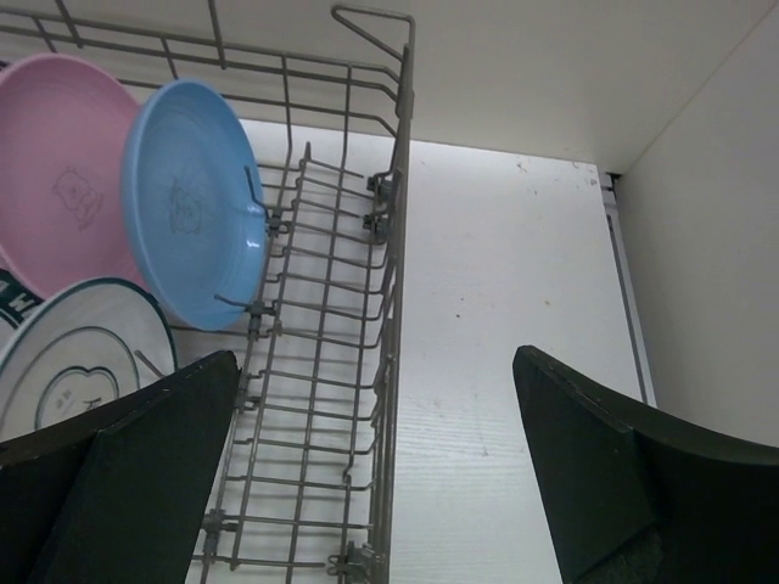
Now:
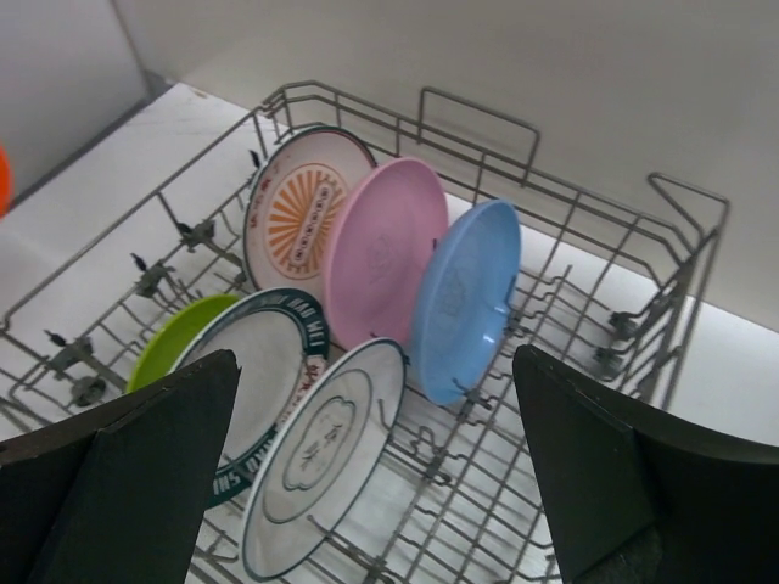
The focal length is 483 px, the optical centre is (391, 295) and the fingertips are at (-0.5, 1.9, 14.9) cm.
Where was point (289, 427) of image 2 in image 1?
[3, 421]
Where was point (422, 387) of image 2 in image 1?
[179, 317]
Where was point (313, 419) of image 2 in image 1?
[42, 402]
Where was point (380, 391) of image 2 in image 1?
[137, 343]
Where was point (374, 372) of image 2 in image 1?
[116, 325]
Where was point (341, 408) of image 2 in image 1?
[87, 379]
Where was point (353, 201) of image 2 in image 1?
out of view
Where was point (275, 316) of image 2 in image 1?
out of view
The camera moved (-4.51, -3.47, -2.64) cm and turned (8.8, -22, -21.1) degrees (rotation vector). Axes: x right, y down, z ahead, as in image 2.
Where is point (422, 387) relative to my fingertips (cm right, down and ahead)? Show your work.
Match in image 1: (179, 317)
Lens distortion: small
With the camera's turn undone = (179, 317) rotated by (-8.8, 22, 21.1) degrees = (365, 347)
Shift in x = 365 - 422 = -57 px
Pixels from centre = 365 - 391 = -26 px
Depth = (focal length · move right - pixels from centre · move ahead) / shift = (483 · (-4.51) - (-26) · (-2.64)) / (-57) = (-2178.33 - 68.64) / (-57) = -2246.97 / (-57) = 39.4 cm
Right of the camera = (x - centre x) · depth / focal length = (422 - 391) · 39.4 / 483 = 2.5 cm
Down from the camera = (y - centre y) · depth / focal length = (387 - 295) · 39.4 / 483 = 7.5 cm
Offset = (right, down, depth) - fingertips = (2.5, 7.5, 39.4) - (-0.5, 1.9, 14.9) = (3.0, 5.6, 24.5) cm
Between the fingers? no
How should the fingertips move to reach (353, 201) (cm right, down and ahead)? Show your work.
Match in image 1: out of view, so can't triangulate
Estimated depth ≈ 39.0 cm
Right of the camera = (x - centre x) · depth / focal length = (353 - 391) · 39.0 / 483 = -3.1 cm
Down from the camera = (y - centre y) · depth / focal length = (201 - 295) · 39.0 / 483 = -7.6 cm
Offset = (right, down, depth) - fingertips = (-3.1, -7.6, 39.0) - (-0.5, 1.9, 14.9) = (-2.6, -9.5, 24.1) cm
Between the fingers? no
